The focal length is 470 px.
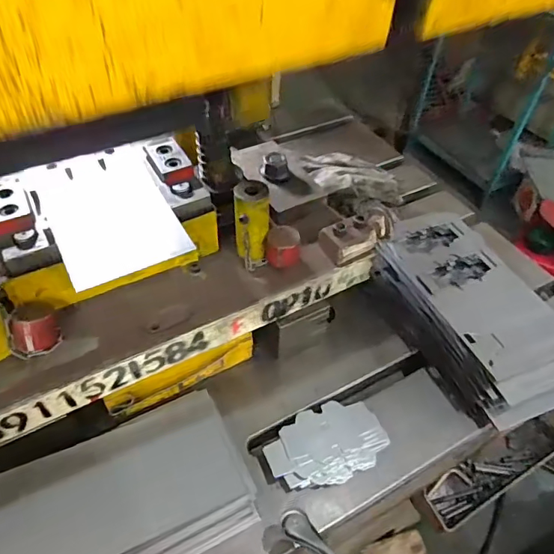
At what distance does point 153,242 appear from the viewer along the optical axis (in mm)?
493

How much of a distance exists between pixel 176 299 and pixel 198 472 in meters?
0.192

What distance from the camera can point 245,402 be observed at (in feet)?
2.010

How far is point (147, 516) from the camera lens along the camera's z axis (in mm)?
476

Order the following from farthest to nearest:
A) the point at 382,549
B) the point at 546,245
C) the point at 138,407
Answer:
1. the point at 382,549
2. the point at 546,245
3. the point at 138,407

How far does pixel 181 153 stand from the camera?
22.43 inches

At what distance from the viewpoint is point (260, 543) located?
494 mm

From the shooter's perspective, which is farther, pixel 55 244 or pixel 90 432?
pixel 90 432

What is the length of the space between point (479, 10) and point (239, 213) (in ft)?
1.093

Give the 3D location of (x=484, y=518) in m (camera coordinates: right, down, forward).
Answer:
(0.645, 0.752, 1.472)

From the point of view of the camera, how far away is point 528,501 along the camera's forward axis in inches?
64.15

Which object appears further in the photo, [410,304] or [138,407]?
[410,304]

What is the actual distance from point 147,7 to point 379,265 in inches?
23.40

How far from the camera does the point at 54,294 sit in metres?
0.518

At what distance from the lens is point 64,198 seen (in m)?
0.530

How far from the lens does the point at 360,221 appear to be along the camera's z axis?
0.580 m

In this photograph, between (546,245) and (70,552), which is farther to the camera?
(546,245)

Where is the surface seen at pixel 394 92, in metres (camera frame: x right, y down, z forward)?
(0.439, -0.692, 1.772)

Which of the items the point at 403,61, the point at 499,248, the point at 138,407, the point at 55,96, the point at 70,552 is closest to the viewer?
the point at 55,96

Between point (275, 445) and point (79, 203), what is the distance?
1.152 feet

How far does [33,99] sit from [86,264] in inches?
12.52

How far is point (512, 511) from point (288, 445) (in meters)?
1.526

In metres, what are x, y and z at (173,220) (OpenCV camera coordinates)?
(-0.112, -0.061, 0.509)
